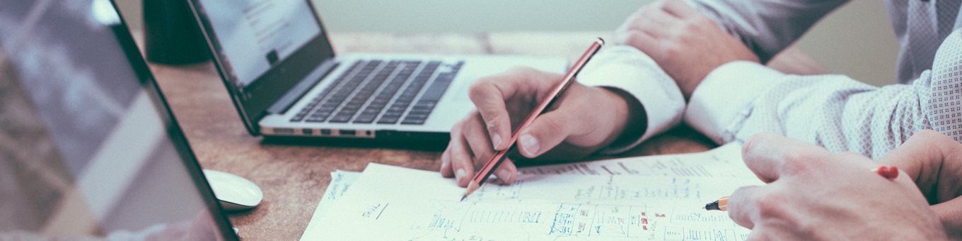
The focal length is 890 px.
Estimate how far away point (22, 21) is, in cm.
46.5
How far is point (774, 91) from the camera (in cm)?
77.4
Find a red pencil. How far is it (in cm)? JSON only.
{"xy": [532, 117], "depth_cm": 69.9}
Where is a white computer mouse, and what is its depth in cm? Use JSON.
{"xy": [234, 190], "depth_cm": 66.8}
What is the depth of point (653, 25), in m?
0.912
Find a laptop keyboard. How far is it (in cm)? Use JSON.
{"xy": [381, 93], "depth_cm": 86.4}
